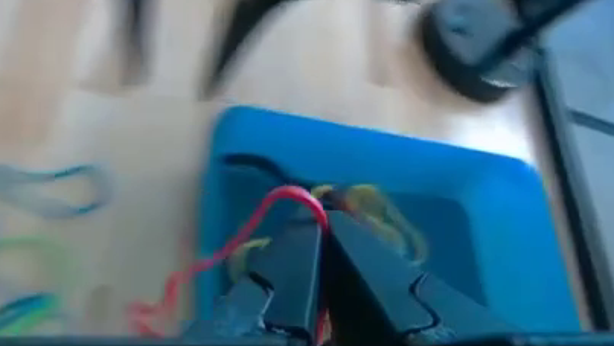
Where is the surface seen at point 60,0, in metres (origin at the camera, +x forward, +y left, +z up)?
(0.341, 0.177, 0.124)

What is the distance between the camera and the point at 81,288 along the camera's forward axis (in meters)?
0.278

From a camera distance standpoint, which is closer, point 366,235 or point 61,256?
point 366,235

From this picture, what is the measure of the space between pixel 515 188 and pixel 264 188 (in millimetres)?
203

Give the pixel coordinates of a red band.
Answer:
(293, 192)

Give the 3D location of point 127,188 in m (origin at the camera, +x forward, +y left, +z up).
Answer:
(0.311, 0.115, -0.010)

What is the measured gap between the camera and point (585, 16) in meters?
2.536

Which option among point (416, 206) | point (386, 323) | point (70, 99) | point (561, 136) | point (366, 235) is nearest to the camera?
point (386, 323)

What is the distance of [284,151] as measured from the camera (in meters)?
0.347

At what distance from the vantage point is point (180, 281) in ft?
0.997

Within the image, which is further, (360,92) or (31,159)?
(360,92)

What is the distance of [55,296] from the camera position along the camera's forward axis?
0.270 metres

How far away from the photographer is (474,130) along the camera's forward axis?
0.479 meters

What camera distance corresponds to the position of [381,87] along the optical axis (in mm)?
448

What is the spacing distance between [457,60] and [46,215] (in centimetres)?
37.4

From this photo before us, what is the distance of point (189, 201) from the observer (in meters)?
0.326

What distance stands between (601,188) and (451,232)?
6.250ft

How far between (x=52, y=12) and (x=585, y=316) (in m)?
0.491
